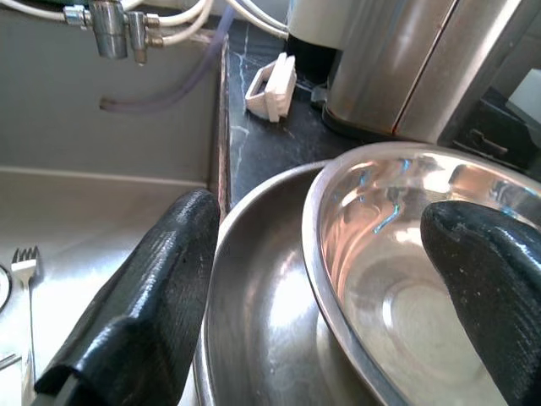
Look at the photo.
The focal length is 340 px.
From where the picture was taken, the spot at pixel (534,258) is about 2.5 inches away.
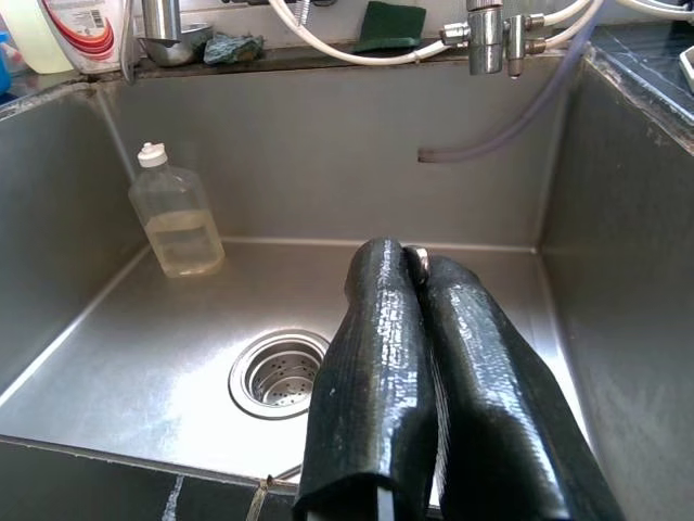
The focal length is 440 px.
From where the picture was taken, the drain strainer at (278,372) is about 17.2 inches away.
